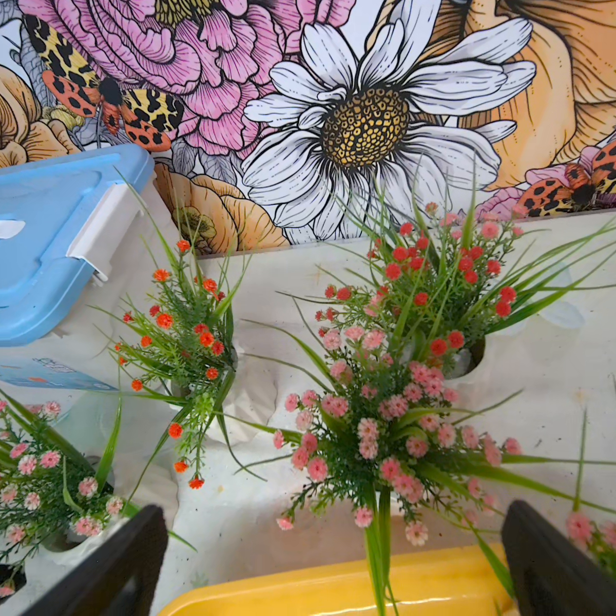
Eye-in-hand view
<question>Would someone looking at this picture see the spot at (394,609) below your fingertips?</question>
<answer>Yes.</answer>
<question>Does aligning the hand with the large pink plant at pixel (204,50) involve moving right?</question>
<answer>No.</answer>
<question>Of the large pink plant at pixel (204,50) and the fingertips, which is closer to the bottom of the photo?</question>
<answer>The fingertips.</answer>
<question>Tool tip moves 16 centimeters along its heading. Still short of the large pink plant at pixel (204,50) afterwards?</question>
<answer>Yes.</answer>
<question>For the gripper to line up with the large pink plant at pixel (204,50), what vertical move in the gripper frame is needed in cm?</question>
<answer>Up: 16.0 centimeters.</answer>
